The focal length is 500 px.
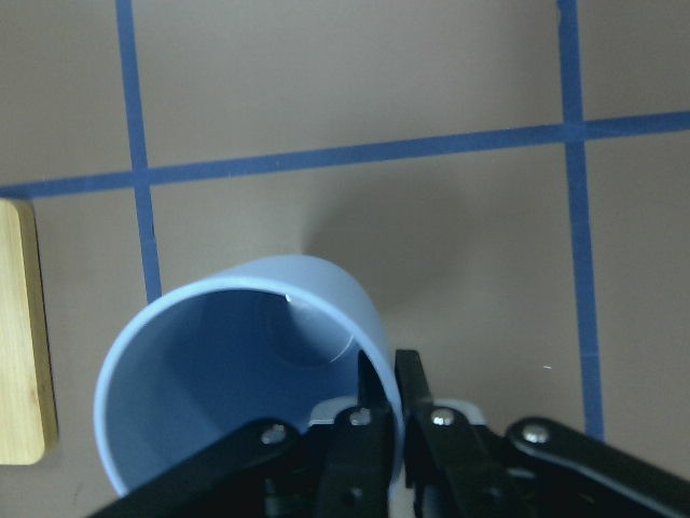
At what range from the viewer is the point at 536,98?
0.245 meters

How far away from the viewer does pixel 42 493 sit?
0.940 ft

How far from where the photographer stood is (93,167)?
0.277 m

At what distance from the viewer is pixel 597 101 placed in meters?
0.241

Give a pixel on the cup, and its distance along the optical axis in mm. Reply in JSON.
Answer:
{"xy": [206, 367], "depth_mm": 183}

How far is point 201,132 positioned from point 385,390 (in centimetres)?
19.5

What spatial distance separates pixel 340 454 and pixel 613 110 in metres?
0.223

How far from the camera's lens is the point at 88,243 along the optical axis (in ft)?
0.915

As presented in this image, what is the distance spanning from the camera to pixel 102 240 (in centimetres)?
27.8

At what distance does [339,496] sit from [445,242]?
0.185 metres

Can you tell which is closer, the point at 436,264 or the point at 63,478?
the point at 436,264

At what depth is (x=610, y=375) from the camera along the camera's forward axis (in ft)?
0.813

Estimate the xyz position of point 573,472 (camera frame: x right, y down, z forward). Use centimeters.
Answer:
(4.3, 4.0, 9.5)

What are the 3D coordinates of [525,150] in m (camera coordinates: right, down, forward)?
(0.088, -0.055, 0.247)

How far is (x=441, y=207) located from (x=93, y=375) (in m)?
0.213

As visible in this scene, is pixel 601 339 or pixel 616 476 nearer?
pixel 616 476

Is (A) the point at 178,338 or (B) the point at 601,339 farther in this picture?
(B) the point at 601,339

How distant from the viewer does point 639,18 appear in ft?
0.785
